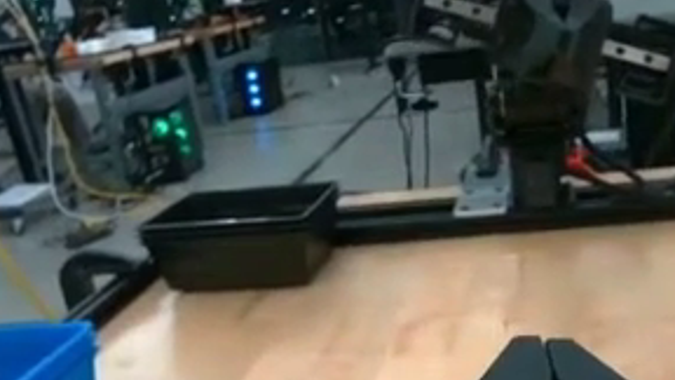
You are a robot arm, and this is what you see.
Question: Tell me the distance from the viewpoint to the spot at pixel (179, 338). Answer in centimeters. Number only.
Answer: 60.7

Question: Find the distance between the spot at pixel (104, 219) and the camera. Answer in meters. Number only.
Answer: 4.035

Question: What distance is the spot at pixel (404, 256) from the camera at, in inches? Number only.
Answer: 27.2

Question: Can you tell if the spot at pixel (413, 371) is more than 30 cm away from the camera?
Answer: Yes.

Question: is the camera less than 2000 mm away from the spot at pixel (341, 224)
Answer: Yes.

